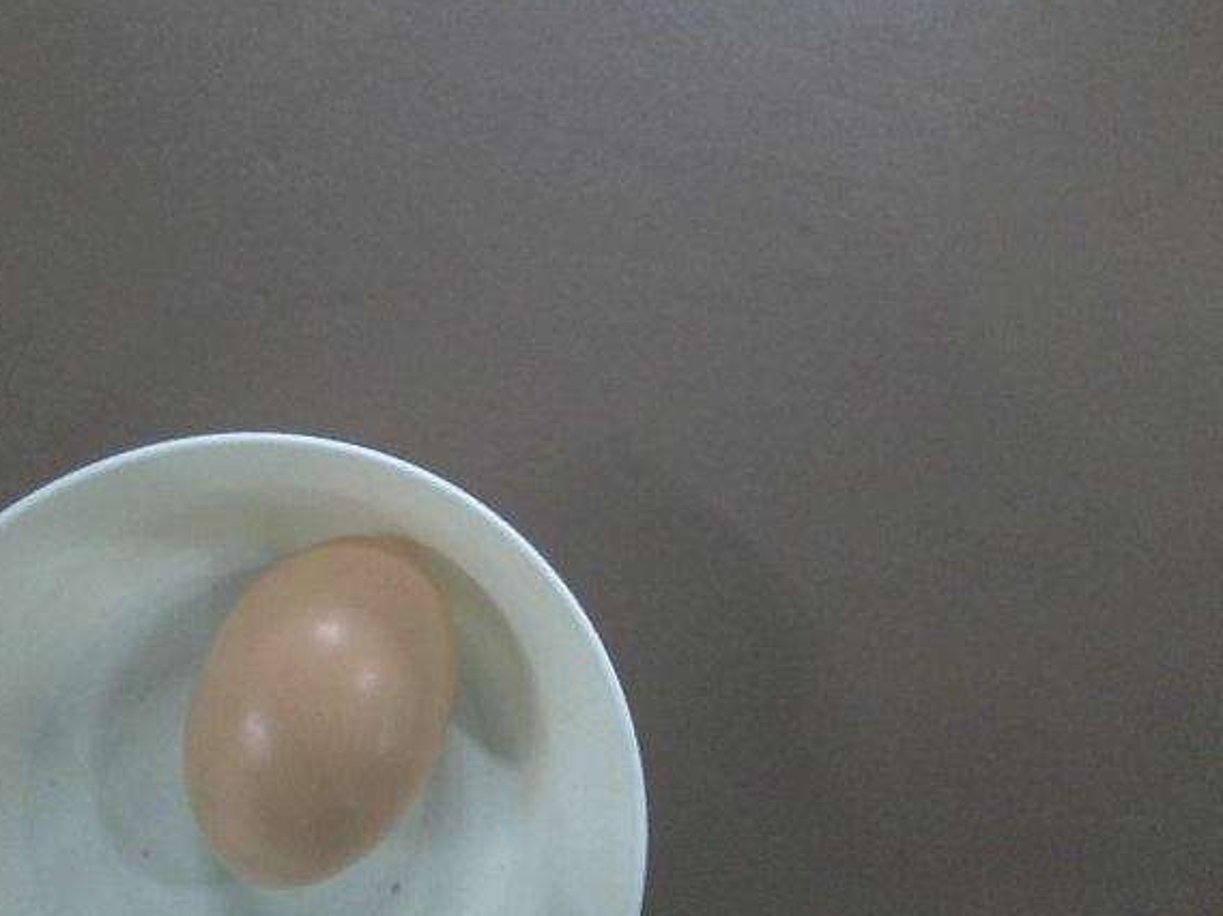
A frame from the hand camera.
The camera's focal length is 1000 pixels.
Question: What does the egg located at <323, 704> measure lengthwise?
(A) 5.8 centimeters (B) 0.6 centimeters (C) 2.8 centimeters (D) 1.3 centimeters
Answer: (A)

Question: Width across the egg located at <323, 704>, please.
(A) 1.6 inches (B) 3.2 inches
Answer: (A)

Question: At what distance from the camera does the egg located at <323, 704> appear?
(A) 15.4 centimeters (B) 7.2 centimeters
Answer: (A)

